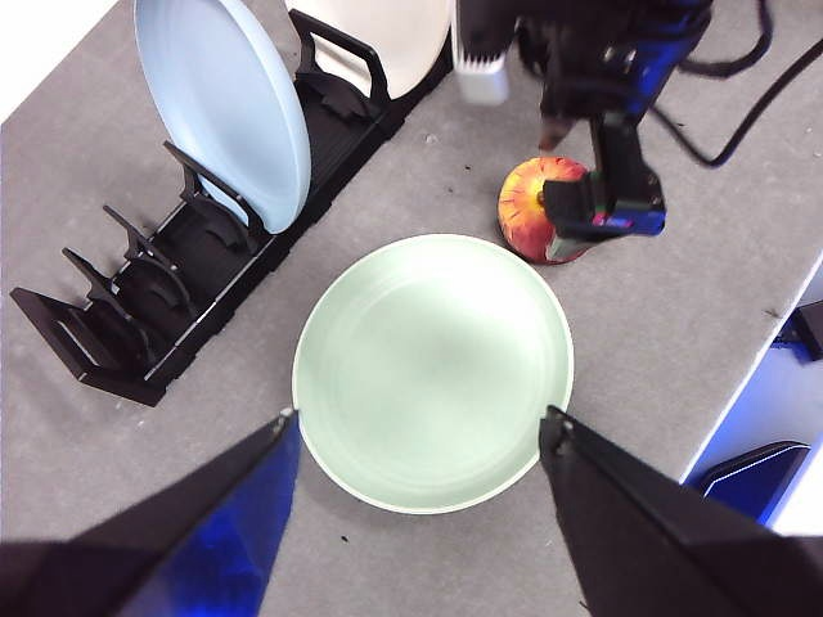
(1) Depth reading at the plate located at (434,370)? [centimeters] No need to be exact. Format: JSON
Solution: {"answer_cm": 43}
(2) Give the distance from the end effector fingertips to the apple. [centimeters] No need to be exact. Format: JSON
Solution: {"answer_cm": 29}
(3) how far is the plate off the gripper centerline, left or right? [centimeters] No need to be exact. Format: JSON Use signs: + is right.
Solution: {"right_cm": 1}
